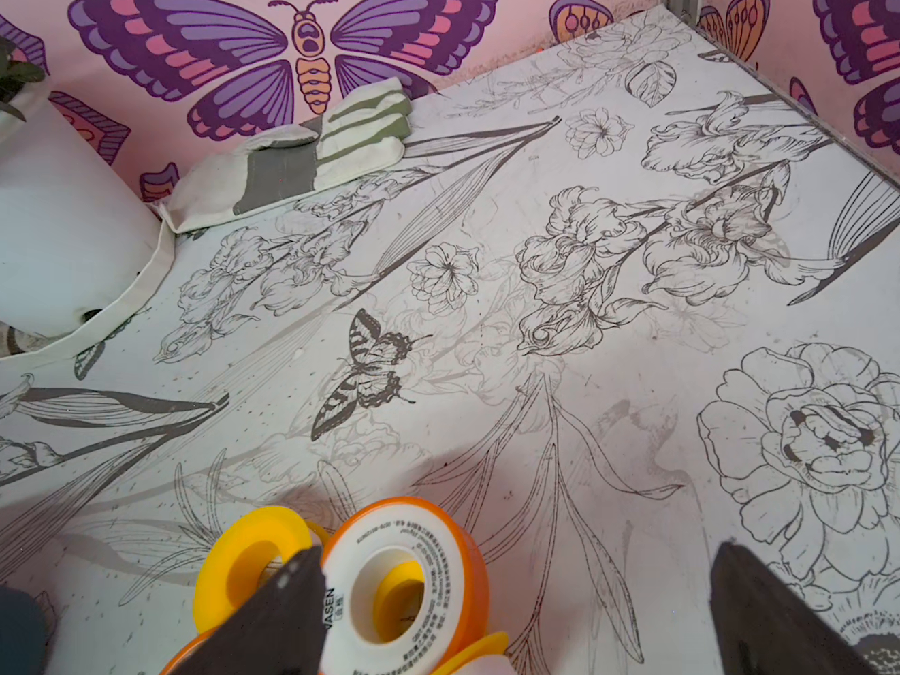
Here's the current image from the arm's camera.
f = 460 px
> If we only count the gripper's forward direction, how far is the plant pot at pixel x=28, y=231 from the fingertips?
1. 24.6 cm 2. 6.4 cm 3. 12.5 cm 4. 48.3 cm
1
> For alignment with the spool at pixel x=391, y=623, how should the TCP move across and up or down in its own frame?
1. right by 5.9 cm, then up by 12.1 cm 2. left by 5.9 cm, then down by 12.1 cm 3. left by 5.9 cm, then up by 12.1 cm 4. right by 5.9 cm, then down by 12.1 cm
2
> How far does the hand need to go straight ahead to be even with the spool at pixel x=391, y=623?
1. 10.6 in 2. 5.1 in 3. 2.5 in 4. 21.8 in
3
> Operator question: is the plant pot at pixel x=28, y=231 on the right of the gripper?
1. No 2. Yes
1
